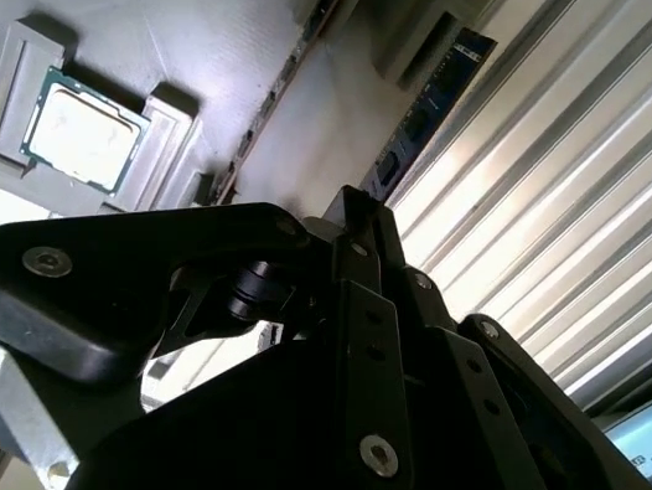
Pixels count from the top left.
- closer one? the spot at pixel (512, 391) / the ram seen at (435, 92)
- The spot at pixel (512, 391)
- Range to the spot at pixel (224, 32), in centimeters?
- 17.6 cm
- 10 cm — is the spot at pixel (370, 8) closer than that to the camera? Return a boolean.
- False
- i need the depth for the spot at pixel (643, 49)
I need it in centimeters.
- 19.3 cm
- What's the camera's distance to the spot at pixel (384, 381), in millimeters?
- 76 mm
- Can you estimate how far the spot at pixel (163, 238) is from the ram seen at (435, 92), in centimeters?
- 9.4 cm
